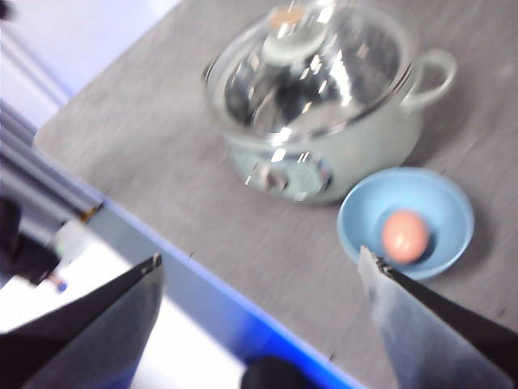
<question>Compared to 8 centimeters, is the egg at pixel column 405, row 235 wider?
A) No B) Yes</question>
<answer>A</answer>
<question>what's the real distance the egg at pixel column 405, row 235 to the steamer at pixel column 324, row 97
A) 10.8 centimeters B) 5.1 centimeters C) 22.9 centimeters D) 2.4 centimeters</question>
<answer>C</answer>
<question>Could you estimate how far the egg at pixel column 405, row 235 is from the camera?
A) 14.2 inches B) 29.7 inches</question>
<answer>A</answer>
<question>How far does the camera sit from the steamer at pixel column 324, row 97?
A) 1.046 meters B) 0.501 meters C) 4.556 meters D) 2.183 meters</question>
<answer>B</answer>
